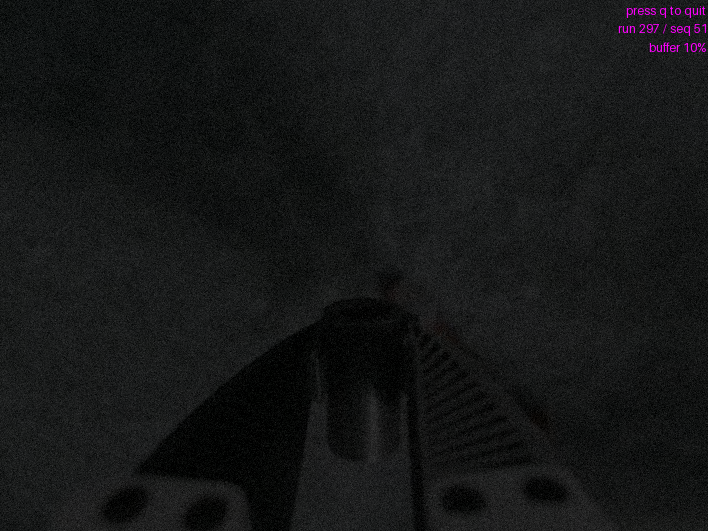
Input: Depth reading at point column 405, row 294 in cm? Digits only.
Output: 14.9
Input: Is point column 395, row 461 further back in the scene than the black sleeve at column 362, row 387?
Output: yes
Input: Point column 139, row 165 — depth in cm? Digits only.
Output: 13.9
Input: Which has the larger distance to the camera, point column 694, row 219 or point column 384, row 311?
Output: point column 694, row 219
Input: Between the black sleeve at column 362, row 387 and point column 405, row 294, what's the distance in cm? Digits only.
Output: 4.5
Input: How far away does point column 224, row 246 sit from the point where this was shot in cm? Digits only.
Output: 14.5
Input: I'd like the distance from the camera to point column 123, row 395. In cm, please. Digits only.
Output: 15.9
